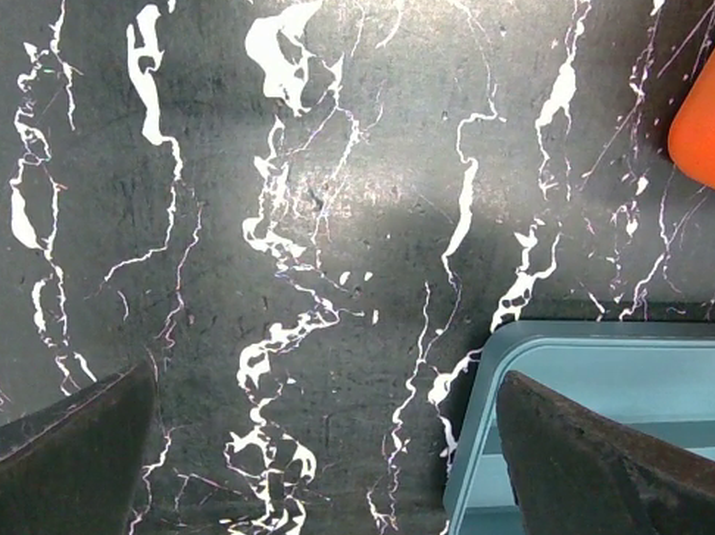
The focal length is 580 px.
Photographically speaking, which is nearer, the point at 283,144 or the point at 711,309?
the point at 283,144

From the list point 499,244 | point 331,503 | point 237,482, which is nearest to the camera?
point 499,244

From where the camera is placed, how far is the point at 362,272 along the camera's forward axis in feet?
0.93

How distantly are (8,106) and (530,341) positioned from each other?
254 mm

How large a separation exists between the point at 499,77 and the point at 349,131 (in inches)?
2.72

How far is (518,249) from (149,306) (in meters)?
0.18

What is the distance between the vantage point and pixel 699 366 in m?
0.35

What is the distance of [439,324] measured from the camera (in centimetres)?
30.7

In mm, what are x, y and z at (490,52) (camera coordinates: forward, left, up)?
(252, -56, 91)

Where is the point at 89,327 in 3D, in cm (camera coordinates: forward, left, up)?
(26.8, 12.8, -2.8)

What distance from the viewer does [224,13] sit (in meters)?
0.23

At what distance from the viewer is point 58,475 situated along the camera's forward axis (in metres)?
0.09

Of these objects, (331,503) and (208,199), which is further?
(331,503)

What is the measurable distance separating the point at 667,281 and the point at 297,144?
21.7 cm

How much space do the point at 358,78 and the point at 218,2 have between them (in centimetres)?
6.2

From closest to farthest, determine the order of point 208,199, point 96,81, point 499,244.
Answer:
point 96,81 → point 208,199 → point 499,244

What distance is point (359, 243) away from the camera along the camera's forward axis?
0.910 feet

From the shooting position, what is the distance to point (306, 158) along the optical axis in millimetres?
255

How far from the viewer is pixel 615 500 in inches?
3.34

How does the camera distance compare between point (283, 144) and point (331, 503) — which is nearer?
point (283, 144)

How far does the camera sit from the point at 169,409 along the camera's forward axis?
0.972ft

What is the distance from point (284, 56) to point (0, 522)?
202mm

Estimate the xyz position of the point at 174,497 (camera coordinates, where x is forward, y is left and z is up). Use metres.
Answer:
(0.323, 0.106, -0.134)
